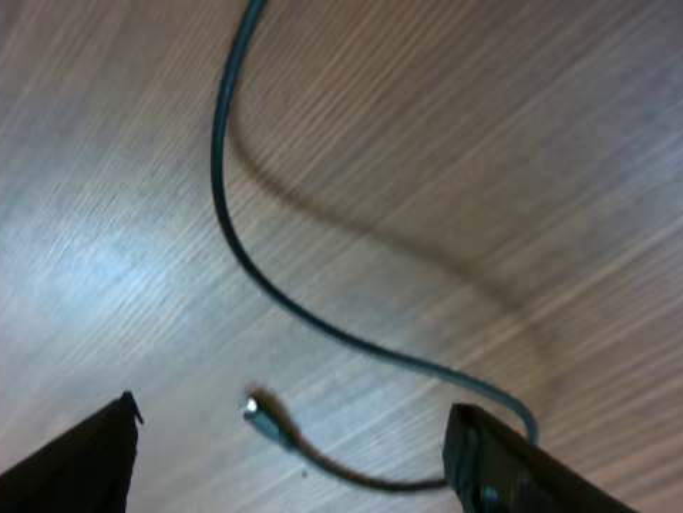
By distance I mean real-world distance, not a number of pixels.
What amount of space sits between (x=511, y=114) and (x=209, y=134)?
125 mm

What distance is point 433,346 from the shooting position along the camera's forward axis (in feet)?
0.79

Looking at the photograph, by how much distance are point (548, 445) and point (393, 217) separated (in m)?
0.16

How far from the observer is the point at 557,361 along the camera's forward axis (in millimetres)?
239

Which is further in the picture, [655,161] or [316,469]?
[316,469]

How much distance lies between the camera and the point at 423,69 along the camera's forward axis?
0.18 m

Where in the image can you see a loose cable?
(219, 185)

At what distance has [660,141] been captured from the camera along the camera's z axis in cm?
18.8

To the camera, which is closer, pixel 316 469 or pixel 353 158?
pixel 353 158

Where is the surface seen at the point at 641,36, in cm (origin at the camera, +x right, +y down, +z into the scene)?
(10.5, -7.8, 17.2)

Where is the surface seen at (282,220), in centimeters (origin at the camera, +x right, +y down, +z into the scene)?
(-2.8, -1.7, 21.4)

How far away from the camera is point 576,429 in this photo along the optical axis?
0.846ft

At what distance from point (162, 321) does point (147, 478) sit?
0.464 ft

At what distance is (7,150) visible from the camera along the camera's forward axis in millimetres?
208

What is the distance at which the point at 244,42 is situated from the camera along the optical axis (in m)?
0.18

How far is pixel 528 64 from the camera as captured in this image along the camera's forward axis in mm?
178

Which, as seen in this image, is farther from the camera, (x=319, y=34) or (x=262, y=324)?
(x=262, y=324)

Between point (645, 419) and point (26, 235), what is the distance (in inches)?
13.25
